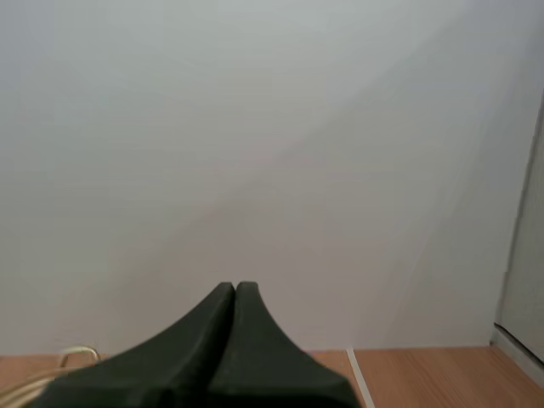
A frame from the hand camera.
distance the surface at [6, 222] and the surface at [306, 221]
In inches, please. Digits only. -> 18
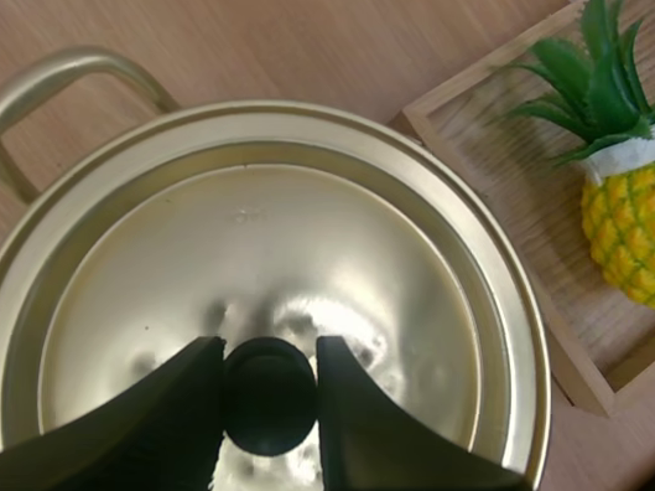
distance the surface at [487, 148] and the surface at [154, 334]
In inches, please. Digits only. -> 7
